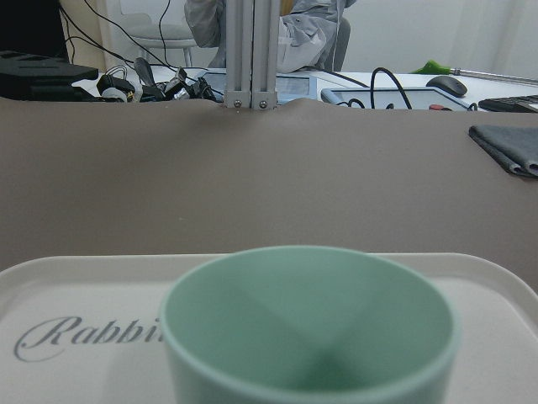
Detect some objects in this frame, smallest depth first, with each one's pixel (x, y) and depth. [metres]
1. light green cup: [295, 324], 0.177 m
2. white tray: [81, 330], 0.200 m
3. dark gray cloth: [515, 149], 0.413 m
4. black keyboard: [528, 103], 0.760 m
5. black computer mouse: [447, 83], 1.044 m
6. green brush: [431, 67], 1.272 m

